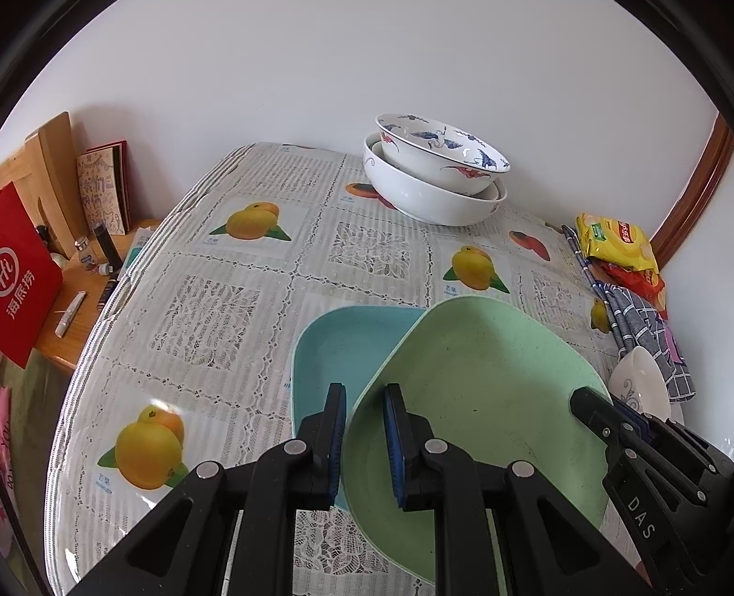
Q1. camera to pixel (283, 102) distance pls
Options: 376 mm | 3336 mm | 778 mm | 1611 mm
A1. 376 mm

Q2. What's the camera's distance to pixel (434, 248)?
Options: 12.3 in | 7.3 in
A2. 12.3 in

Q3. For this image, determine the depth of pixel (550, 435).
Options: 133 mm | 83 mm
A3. 133 mm

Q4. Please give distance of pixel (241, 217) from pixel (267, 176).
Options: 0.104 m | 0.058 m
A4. 0.104 m

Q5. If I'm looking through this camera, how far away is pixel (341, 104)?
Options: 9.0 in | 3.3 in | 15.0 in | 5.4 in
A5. 15.0 in

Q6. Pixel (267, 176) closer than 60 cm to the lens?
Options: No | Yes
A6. Yes

